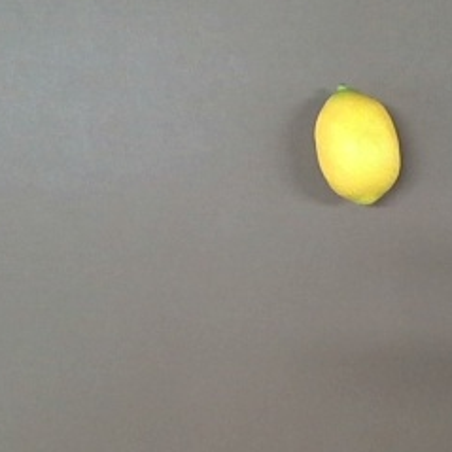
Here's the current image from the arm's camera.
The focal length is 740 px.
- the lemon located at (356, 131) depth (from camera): 0.548 m
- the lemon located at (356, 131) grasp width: 0.063 m
